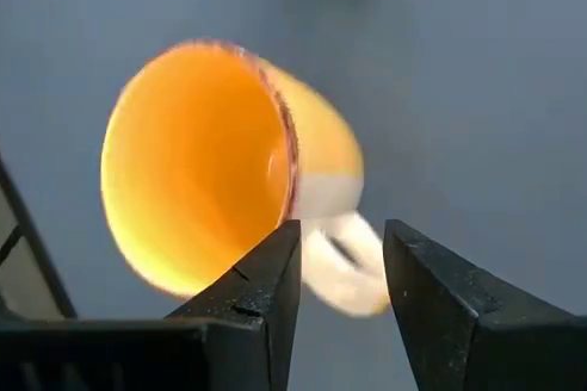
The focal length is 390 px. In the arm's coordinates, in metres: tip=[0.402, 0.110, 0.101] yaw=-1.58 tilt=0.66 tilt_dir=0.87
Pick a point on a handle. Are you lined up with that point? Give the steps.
Handle: at (346, 283)
Going straight down, the gripper lands at: (440, 220)
Offset right in the picture: about -0.014 m
Offset up in the picture: about -0.018 m
Picture right, in the arm's axes = (cos(yaw), sin(yaw)) = (cos(-1.58), sin(-1.58)) = (-0.009, -1.000)
Picture up, in the arm's axes = (-sin(yaw), cos(yaw)) = (1.000, -0.009)
Move = offset right * picture right + offset up * picture up = -0.014 * (-0.009, -1.000) + (-0.018) * (1.000, -0.009) = (-0.018, 0.014) m
Target = tip + move = (0.402, 0.110) + (-0.018, 0.014) = (0.384, 0.124) m
Length of the move = sqrt((-0.018)^2 + 0.014^2) = 0.023 m
Lined up (within 0.02 m)? 0.023 >= 0.02, so no
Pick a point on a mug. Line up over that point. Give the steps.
Mug: at (233, 151)
Going straight down, the gripper lands at: (440, 220)
Offset right in the picture: about -0.080 m
Offset up in the picture: about 0.034 m
Picture right, in the arm's axes = (cos(yaw), sin(yaw)) = (cos(-1.58), sin(-1.58)) = (-0.009, -1.000)
Picture up, in the arm's axes = (-sin(yaw), cos(yaw)) = (1.000, -0.009)
Move = offset right * picture right + offset up * picture up = -0.080 * (-0.009, -1.000) + 0.034 * (1.000, -0.009) = (0.035, 0.080) m
Target = tip + move = (0.402, 0.110) + (0.035, 0.080) = (0.437, 0.190) m
Length of the move = sqrt(0.035^2 + 0.080^2) = 0.087 m
Lined up already (within 0.02 m)? 0.087 >= 0.02, so no
